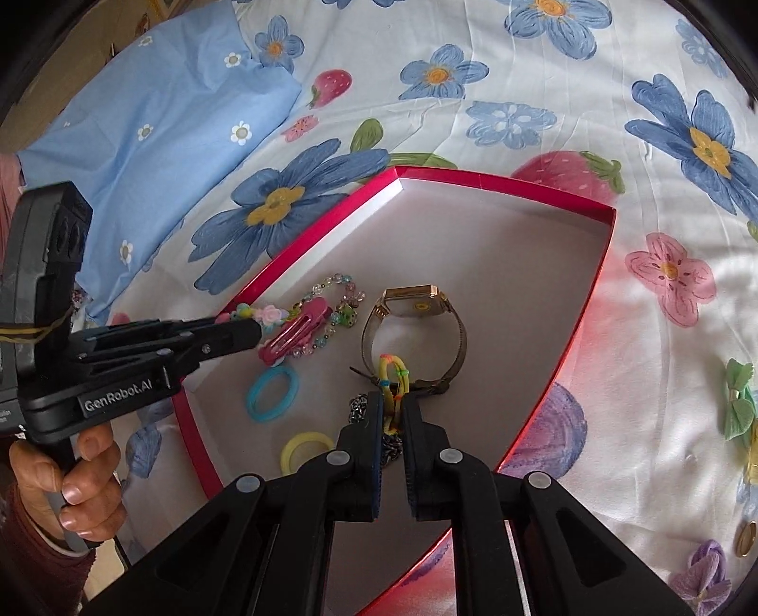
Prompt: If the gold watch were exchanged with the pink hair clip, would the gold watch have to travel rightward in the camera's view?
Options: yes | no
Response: no

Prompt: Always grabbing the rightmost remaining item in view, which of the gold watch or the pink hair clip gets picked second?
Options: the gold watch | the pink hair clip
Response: the pink hair clip

